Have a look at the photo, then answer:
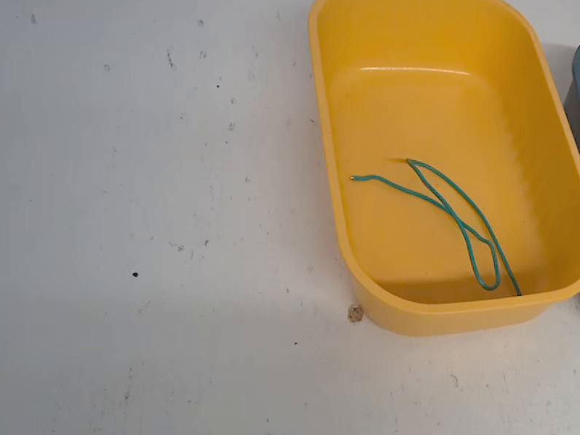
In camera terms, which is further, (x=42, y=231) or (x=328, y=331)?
(x=42, y=231)

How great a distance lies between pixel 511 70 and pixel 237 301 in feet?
0.879

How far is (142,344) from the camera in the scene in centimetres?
31.9

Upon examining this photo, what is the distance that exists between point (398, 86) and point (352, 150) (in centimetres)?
7.9

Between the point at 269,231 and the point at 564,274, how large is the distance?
0.202 m

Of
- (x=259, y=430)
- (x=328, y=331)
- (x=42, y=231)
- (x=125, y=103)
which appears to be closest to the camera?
(x=259, y=430)

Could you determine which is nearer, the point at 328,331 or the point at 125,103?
the point at 328,331

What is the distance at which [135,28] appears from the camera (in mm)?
467

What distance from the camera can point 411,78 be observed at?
43.3 centimetres

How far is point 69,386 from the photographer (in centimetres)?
30.7

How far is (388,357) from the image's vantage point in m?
0.304

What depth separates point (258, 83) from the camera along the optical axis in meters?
0.439

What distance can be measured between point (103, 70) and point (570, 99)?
0.342m

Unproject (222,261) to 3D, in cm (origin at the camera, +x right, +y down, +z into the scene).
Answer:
(-3.9, 2.9, 34.8)

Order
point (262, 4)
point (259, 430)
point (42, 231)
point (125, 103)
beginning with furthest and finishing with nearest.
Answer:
point (262, 4) > point (125, 103) > point (42, 231) > point (259, 430)

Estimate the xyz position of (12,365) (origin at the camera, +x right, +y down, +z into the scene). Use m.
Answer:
(-0.139, 0.078, 0.316)

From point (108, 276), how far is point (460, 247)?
8.89 inches

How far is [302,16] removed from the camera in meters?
0.484

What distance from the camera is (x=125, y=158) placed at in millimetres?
395

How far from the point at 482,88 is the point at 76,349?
347 millimetres

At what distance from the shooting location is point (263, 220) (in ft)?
1.197

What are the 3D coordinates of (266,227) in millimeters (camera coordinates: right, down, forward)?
(-12, 9, 362)

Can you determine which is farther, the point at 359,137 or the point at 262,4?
the point at 262,4
